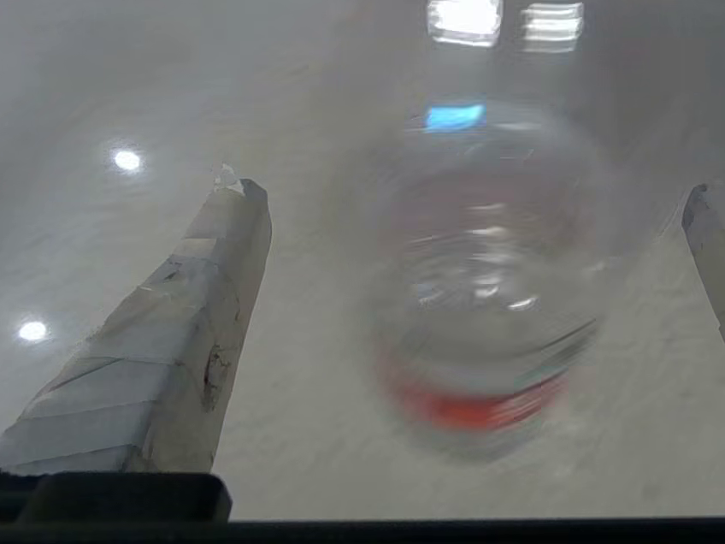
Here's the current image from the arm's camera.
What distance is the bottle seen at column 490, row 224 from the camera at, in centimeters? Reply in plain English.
In this image, the depth of the bottle seen at column 490, row 224 is roughly 24.1 cm.

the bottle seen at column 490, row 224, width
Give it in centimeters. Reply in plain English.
The bottle seen at column 490, row 224 is roughly 9.6 cm across.

